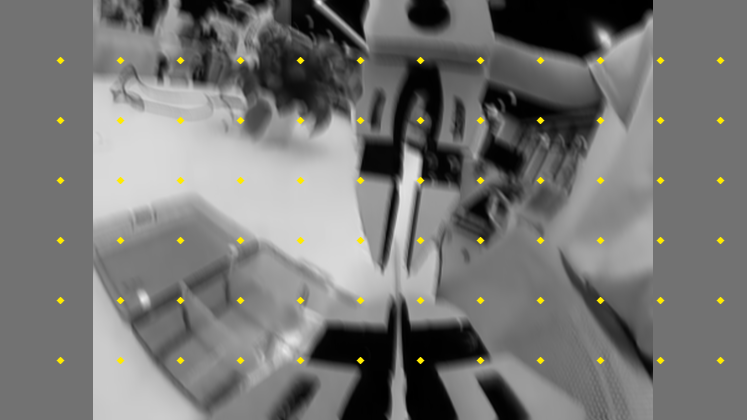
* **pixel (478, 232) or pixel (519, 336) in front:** Pixel (519, 336)
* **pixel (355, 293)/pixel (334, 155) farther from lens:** Pixel (334, 155)
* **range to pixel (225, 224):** 25.2 centimeters
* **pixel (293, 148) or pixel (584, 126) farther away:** Pixel (584, 126)
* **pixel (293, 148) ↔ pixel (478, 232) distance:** 280.1 centimeters
